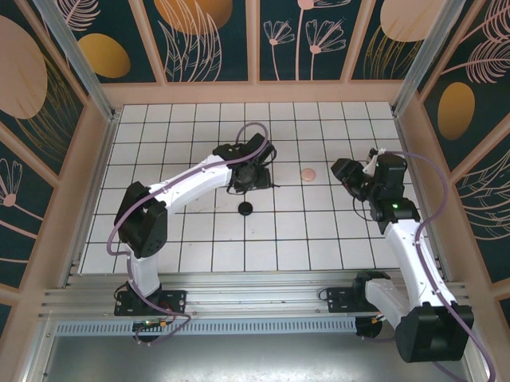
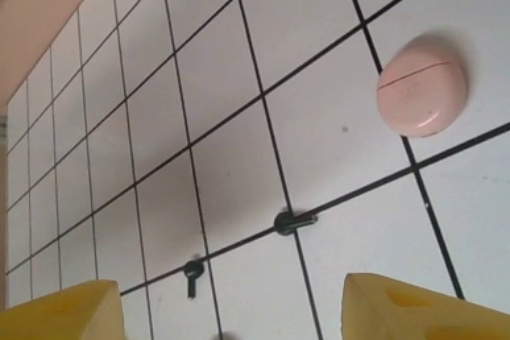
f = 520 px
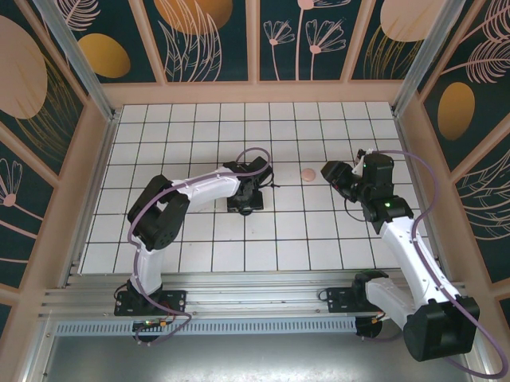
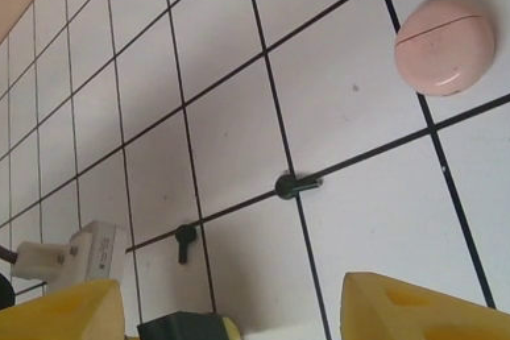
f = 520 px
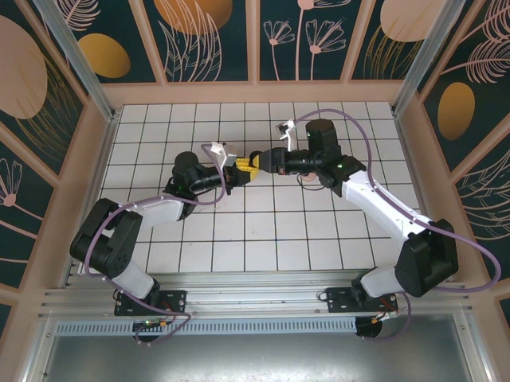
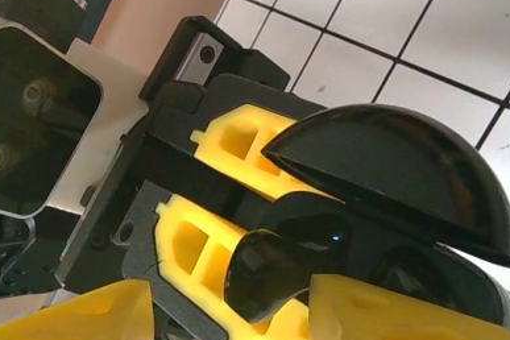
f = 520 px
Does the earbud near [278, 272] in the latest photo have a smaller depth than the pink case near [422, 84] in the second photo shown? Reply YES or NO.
YES.
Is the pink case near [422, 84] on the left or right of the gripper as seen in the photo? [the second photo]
Right.
